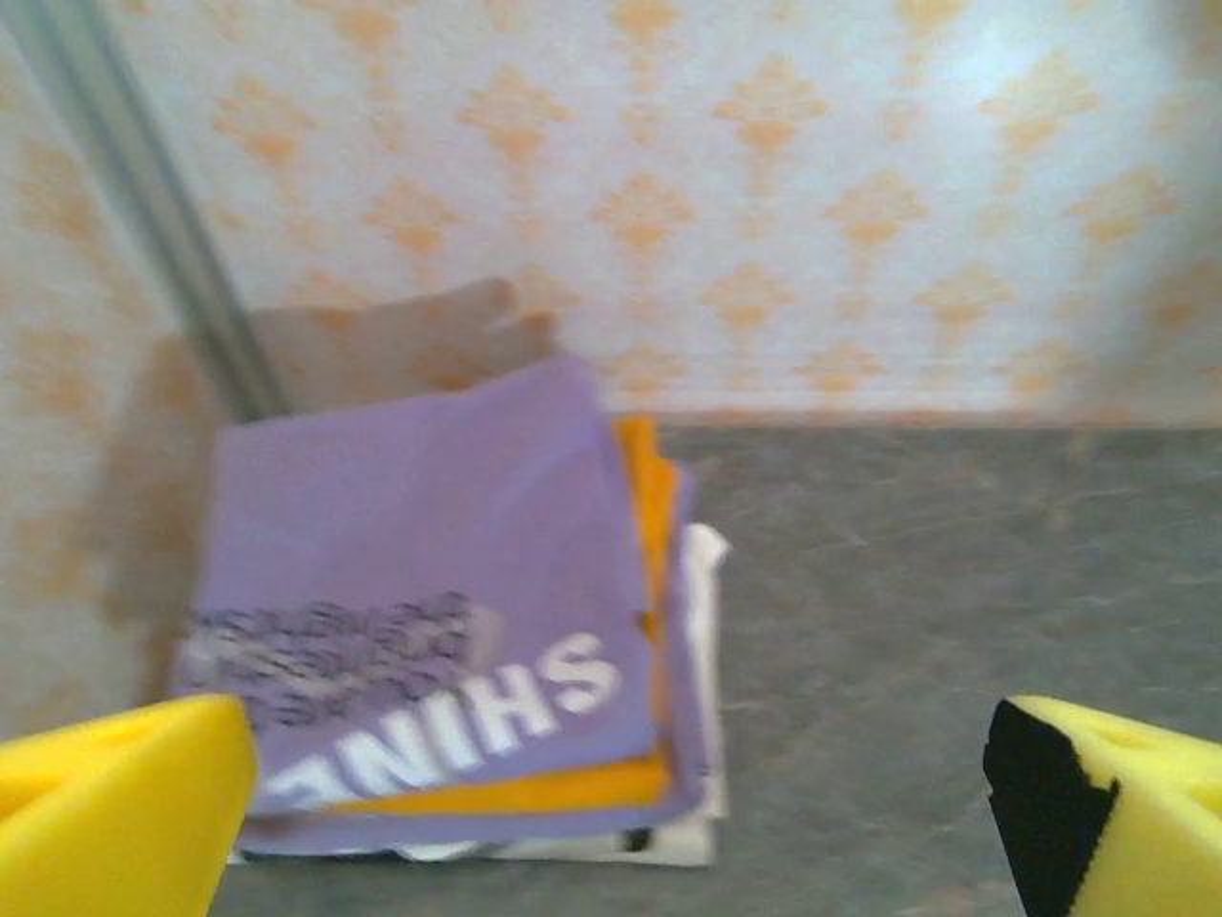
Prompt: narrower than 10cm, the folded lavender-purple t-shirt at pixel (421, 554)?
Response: No

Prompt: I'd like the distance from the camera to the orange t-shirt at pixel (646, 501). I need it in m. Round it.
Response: 0.39m

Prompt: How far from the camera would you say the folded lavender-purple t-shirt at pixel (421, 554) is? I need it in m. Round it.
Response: 0.36m

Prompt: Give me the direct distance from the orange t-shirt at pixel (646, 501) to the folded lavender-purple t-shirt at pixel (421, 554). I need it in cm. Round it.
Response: 12cm

